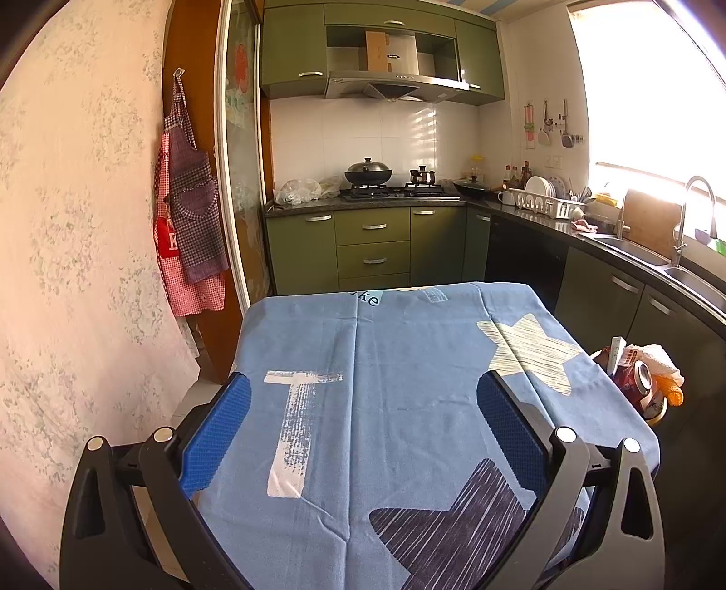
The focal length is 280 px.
Work out whether the surface at (286,277) or the surface at (464,350) is the more distant one. Answer in a sentence. Comparing the surface at (286,277) with the surface at (464,350), the object at greater depth is the surface at (286,277).
I want to know how far the surface at (356,524) is from the camera. Answer in a sentence. The range from the camera to the surface at (356,524) is 0.7 feet.
Work out how far the surface at (464,276) is from the camera's viewpoint. Answer in a sentence. The photo places the surface at (464,276) at a depth of 6.1 feet.
